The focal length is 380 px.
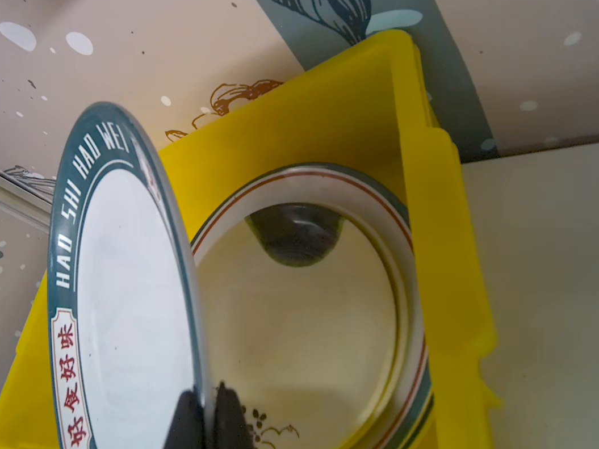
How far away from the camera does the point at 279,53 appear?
0.26 meters

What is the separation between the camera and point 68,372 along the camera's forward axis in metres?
0.20

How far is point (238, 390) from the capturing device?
248 mm

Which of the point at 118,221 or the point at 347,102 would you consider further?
the point at 347,102

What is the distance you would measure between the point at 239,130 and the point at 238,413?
0.754 feet

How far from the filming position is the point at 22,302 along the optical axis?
1.862ft

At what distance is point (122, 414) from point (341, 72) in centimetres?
21.1

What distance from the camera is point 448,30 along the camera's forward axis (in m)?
0.23

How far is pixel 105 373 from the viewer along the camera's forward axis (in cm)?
17.5

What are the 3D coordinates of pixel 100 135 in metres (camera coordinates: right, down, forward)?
(-0.087, -0.036, 0.151)

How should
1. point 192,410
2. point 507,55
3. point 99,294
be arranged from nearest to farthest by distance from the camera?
1. point 192,410
2. point 99,294
3. point 507,55

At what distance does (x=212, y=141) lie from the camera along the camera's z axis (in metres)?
0.30

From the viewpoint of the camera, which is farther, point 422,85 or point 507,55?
point 507,55

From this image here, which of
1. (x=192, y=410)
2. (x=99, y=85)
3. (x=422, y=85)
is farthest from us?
(x=99, y=85)

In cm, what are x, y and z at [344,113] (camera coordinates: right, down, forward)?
(2.8, -7.1, 26.7)

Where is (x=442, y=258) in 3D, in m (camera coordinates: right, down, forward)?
(0.051, 0.011, 0.163)

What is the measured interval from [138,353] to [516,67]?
24.7 centimetres

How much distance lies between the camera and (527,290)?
0.24 metres

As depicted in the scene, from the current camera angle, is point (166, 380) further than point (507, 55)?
No

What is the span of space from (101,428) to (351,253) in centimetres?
15.9

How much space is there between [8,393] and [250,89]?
320 millimetres

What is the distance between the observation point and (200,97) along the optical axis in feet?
1.01

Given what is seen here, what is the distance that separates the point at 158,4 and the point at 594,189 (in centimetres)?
27.3
